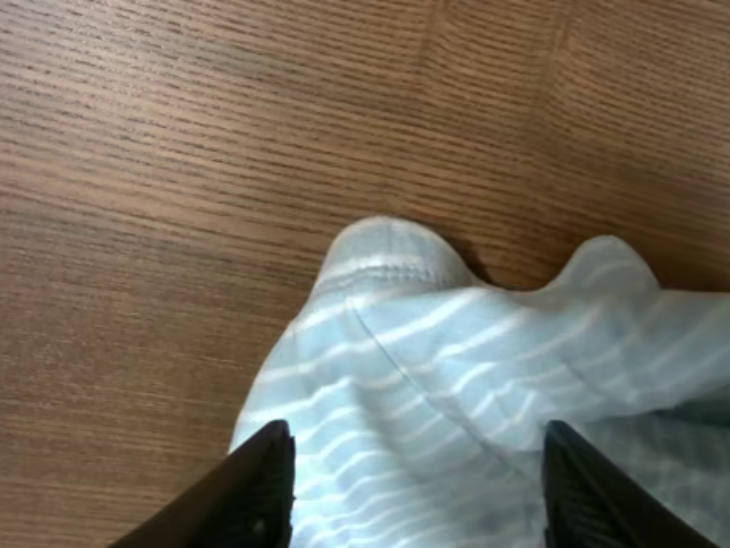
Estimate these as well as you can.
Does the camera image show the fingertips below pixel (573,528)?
No.
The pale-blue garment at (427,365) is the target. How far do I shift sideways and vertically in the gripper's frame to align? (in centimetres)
Shift 0.2 cm to the right and 2.6 cm down.
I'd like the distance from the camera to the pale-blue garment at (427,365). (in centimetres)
Estimated at 15.9 cm.
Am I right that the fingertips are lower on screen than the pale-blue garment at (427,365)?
Yes.
